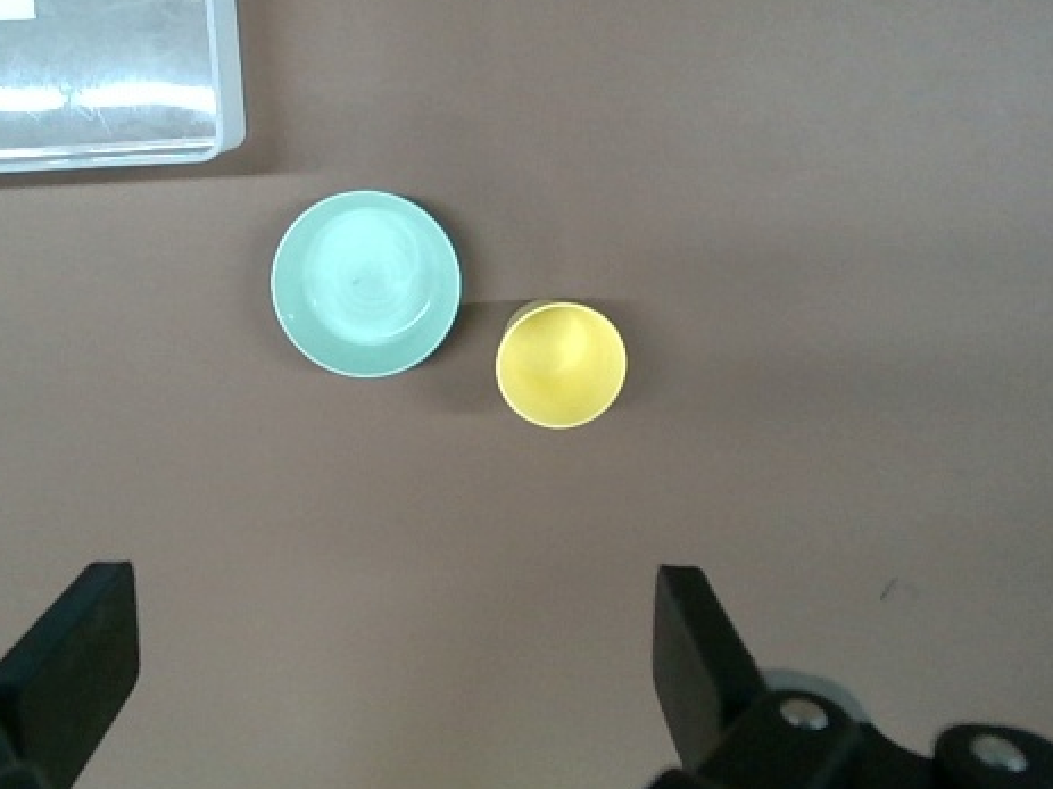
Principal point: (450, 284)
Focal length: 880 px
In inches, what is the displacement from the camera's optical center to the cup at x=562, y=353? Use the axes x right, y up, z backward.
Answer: (2.9, -1.8, -22.5)
